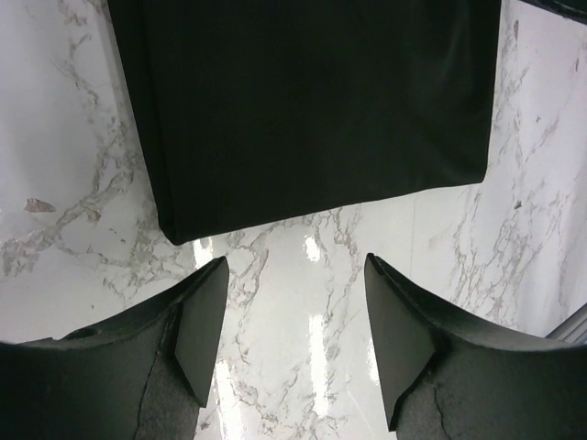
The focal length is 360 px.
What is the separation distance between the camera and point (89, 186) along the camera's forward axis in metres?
0.143

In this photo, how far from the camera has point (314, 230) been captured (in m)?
0.215

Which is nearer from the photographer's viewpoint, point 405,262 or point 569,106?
point 405,262

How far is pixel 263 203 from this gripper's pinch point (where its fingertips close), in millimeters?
39

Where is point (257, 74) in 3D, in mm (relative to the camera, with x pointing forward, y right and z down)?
(155, -18, -63)

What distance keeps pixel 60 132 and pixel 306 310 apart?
0.161 metres

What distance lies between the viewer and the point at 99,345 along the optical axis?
0.200 ft

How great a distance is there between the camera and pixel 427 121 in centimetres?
22.3

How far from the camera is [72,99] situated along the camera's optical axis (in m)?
0.132

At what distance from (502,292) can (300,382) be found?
26.5 cm

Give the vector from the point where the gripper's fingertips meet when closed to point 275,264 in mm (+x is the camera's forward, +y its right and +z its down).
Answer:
(55, -11, 6)

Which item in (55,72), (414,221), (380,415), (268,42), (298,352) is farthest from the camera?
(380,415)

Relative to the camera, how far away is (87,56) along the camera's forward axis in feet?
0.432

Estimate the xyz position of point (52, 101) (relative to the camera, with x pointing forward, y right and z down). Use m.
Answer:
(0.129, -0.089, -0.044)

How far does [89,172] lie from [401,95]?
0.164m

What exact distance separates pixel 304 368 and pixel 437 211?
6.07 inches

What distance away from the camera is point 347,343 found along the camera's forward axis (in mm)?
259

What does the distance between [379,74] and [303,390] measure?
0.674ft

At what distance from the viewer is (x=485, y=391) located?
5.5 cm

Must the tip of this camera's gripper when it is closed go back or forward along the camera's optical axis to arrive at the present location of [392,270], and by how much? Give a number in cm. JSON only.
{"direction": "back", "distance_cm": 2.2}

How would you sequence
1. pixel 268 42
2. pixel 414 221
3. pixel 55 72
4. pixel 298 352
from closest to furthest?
1. pixel 55 72
2. pixel 268 42
3. pixel 298 352
4. pixel 414 221

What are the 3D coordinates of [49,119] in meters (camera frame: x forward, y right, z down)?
(0.130, -0.091, -0.037)

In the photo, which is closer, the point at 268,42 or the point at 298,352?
the point at 268,42

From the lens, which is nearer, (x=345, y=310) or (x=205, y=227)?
(x=205, y=227)

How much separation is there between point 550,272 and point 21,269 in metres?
0.540

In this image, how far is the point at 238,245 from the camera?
0.616 ft

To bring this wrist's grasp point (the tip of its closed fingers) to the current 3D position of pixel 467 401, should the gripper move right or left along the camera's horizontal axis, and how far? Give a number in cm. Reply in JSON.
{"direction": "right", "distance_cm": 3.0}
